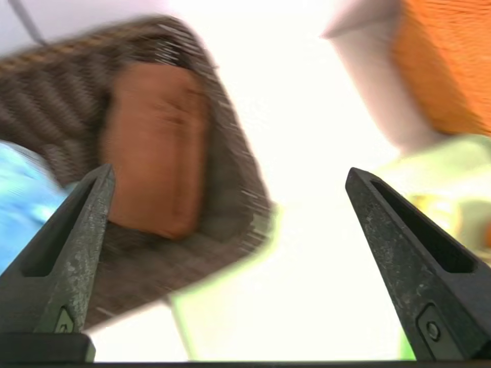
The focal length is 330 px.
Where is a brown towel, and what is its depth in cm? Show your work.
Position in the image: (157, 118)
Endpoints: (147, 231), (161, 65)
Size in pixels = sqrt((161 - 147)^2 + (231 - 65)^2) = 167 px
Actual size ≈ 12.5 cm
Depth = focal length * actual size / size in pixels = 330 * 12.5 / 167 = 24.7 cm
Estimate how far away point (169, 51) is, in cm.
25.6
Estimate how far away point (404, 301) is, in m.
0.089
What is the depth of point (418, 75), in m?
0.350
